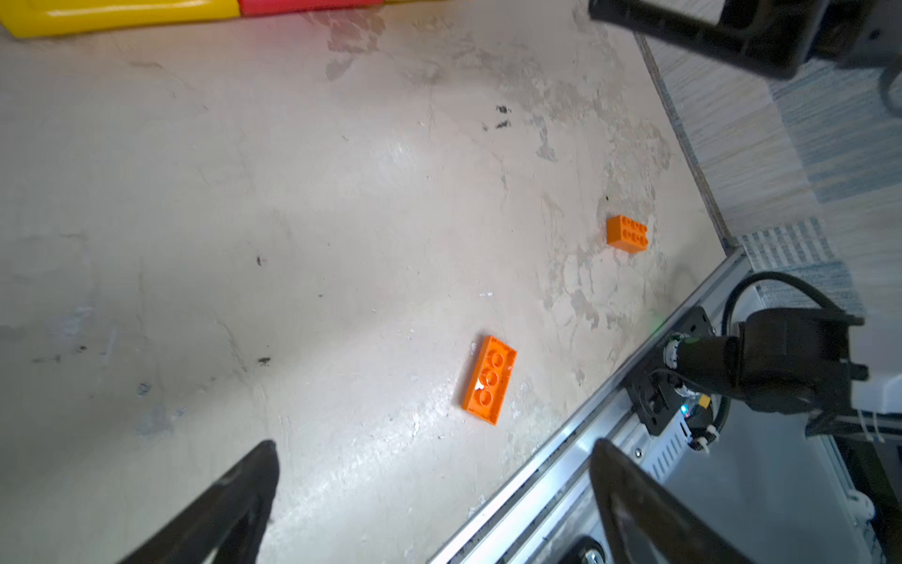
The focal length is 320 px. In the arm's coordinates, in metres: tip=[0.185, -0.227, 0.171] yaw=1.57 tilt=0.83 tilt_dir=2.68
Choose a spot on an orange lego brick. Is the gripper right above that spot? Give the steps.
Orange lego brick: pixel (490, 380)
Spot straight below the gripper: (344, 398)
Gap right in the picture ≈ 0.124 m
Gap up in the picture ≈ 0.008 m
Picture right, in the arm's axes = (cos(yaw), sin(yaw)) = (cos(1.57), sin(1.57)) = (0.001, 1.000)
Picture up, in the arm's axes = (-sin(yaw), cos(yaw)) = (-1.000, 0.001)
Move = gap right × picture right + gap up × picture up = 0.124 × (0.001, 1.000) + 0.008 × (-1.000, 0.001) = (-0.008, 0.124) m
Goal = tip + move = (0.185, -0.227) + (-0.008, 0.124) = (0.177, -0.103) m
Distance to move = √((-0.008)² + 0.124²) = 0.124 m
Lined up (within 0.02 m)? 0.124 ≥ 0.02, so no
